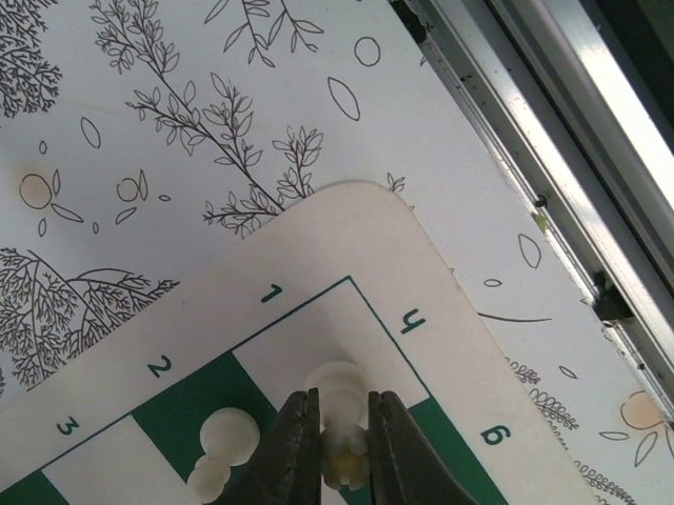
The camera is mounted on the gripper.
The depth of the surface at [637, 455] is 12 cm.
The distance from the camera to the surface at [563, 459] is 12 cm.
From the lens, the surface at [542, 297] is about 11 cm away.
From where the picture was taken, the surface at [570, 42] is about 10 cm away.
